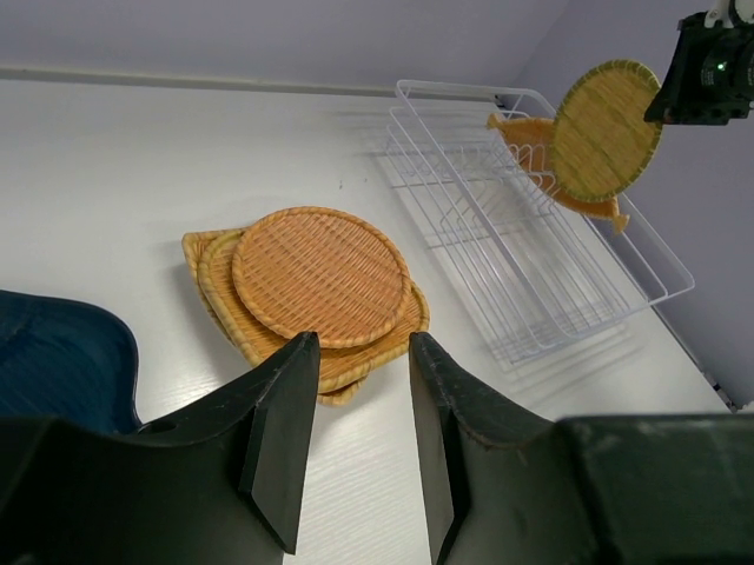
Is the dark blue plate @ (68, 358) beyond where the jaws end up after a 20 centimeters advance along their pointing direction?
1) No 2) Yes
1) No
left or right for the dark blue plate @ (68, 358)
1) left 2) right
1) left
